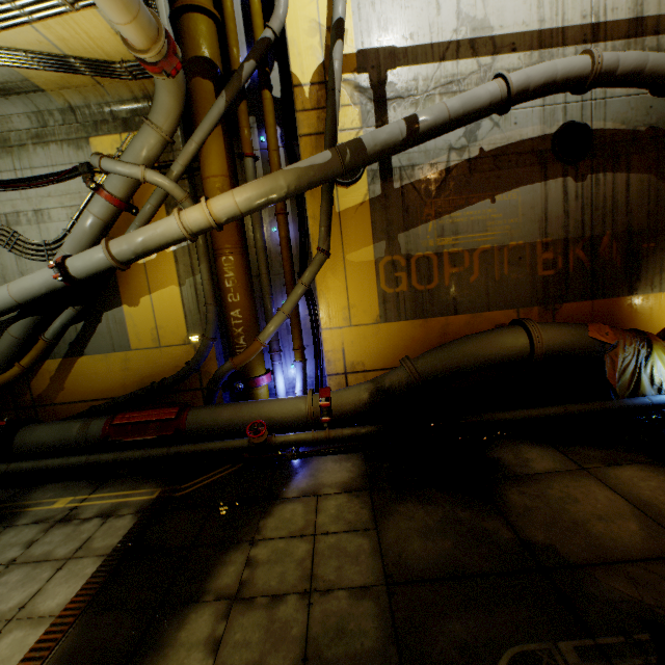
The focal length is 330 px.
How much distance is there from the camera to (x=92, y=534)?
4.43m

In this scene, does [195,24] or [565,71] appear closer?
[565,71]

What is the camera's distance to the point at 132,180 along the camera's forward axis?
637 cm

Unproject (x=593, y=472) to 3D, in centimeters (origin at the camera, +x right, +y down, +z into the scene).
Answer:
(359, 192, 456)

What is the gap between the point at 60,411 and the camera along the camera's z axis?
25.3ft

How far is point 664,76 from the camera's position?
561cm

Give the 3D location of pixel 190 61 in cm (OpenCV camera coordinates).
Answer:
(-274, -523, 643)

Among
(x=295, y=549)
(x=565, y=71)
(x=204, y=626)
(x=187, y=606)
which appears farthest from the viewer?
(x=565, y=71)

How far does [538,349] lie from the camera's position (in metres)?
6.09

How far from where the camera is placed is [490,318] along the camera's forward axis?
7.37 m

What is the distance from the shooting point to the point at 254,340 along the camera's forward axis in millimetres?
6918

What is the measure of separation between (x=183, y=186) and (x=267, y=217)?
1810 millimetres

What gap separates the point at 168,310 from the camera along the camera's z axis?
7359 mm

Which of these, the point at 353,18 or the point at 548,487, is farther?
the point at 353,18

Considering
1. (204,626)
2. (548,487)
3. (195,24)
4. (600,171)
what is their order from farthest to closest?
(600,171), (195,24), (548,487), (204,626)

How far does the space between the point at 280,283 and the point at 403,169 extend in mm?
3597

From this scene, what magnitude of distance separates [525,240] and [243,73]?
21.6 ft

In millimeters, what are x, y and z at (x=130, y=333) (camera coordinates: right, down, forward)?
(-4521, 12, 7438)

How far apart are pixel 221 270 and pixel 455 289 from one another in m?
5.04

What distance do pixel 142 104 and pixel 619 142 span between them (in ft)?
32.0

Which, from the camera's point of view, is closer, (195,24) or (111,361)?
(195,24)

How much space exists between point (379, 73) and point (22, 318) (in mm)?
8678

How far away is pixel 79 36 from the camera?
5184 mm
